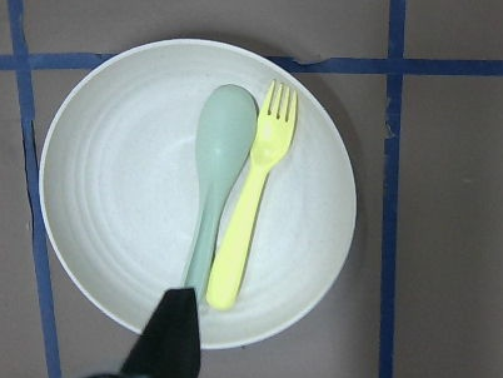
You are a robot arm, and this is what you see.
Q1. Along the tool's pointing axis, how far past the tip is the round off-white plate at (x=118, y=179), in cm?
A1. 22.3 cm

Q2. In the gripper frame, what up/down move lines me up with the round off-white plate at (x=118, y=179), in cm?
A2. Down 2.2 cm

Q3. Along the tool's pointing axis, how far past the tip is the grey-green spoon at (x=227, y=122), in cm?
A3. 21.1 cm

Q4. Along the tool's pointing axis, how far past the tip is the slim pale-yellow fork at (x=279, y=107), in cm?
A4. 21.6 cm

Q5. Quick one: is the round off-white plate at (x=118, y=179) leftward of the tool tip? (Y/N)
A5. Y

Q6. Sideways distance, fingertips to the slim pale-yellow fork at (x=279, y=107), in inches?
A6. Left 1.9 in

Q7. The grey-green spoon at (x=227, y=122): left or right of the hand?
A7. Left

